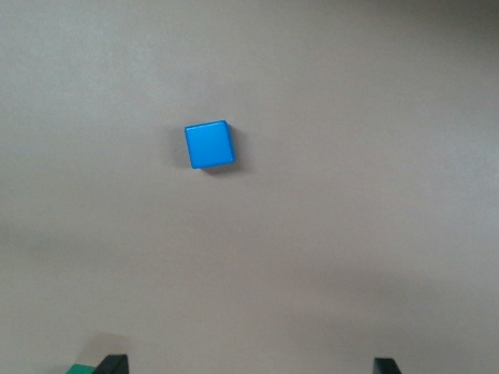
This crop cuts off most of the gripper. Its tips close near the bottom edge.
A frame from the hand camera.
With respect to the fingers, the blue cube is located on the left.
In this camera frame, the fingers aim at the blue cube once they move up.
